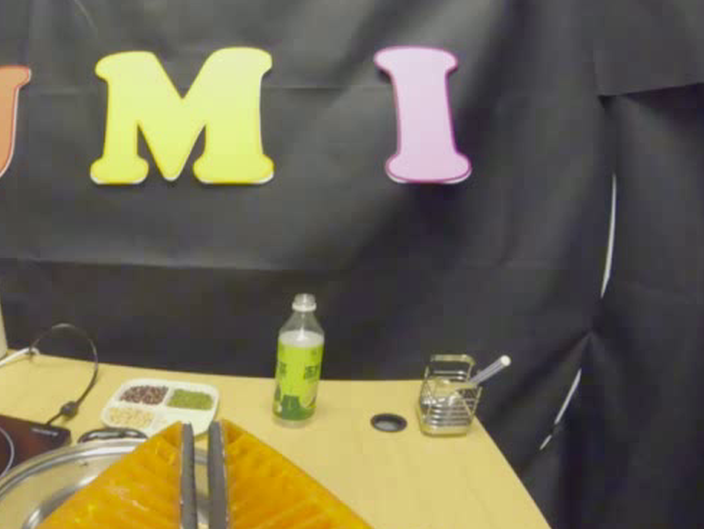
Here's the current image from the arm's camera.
- In this image, which is closer: the wooden table at (434, 516) or the surface at (147, 307)?
- The wooden table at (434, 516)
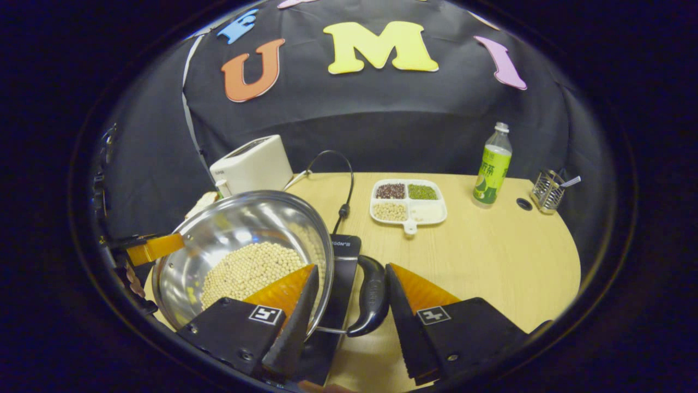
- In this image, which is closer: the surface at (392, 301) or the surface at (351, 310)?
- The surface at (392, 301)
